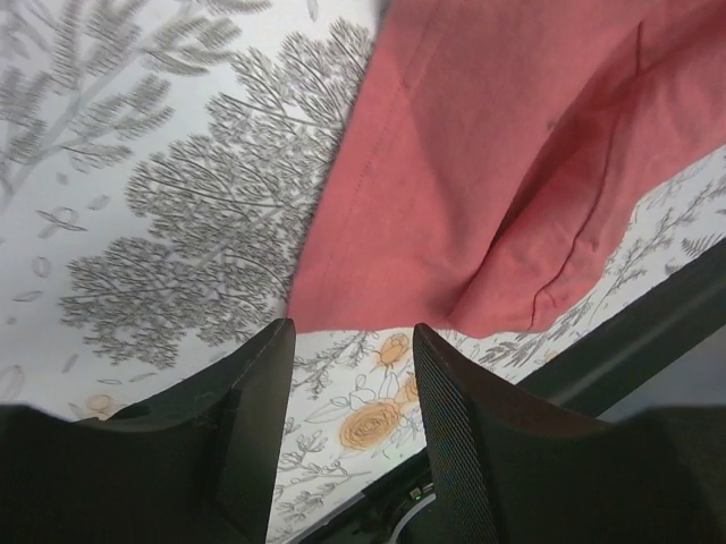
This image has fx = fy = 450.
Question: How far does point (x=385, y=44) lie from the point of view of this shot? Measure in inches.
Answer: 6 in

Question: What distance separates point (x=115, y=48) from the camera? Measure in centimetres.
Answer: 12 cm

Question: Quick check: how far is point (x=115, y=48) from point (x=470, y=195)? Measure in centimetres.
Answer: 13 cm

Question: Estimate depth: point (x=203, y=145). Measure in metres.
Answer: 0.15 m

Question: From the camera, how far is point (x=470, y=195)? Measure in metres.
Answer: 0.17 m

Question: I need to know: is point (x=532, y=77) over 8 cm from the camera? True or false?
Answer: True

